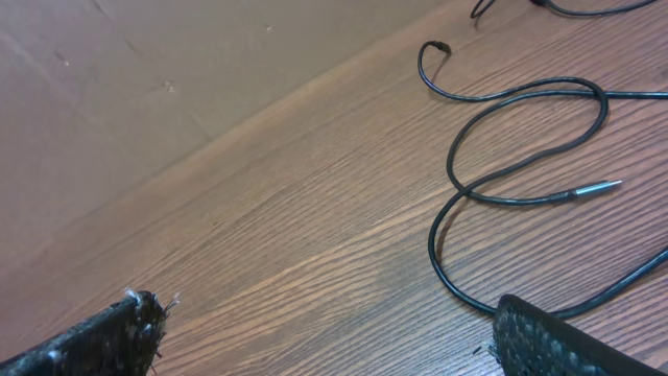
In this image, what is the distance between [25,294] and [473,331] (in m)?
0.684

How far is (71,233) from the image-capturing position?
63.8cm

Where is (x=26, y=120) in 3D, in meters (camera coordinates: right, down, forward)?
(-0.499, -0.108, 0.549)

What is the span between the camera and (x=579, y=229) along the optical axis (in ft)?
0.734

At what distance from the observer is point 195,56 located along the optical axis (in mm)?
545

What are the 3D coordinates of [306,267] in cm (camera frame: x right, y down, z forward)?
(-2.3, 7.4, 31.0)

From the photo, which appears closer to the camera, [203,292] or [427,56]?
[203,292]

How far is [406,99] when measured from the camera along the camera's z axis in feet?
1.380

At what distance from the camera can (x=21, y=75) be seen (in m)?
0.511

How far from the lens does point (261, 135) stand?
0.546m

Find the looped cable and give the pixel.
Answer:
(501,104)

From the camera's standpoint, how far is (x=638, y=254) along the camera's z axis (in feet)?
0.653

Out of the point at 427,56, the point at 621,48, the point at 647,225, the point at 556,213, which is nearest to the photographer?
the point at 647,225

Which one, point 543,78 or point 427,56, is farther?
point 427,56

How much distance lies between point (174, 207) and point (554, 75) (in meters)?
0.513

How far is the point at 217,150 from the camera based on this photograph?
584mm

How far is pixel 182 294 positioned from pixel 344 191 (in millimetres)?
209

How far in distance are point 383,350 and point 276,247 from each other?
15.9 cm
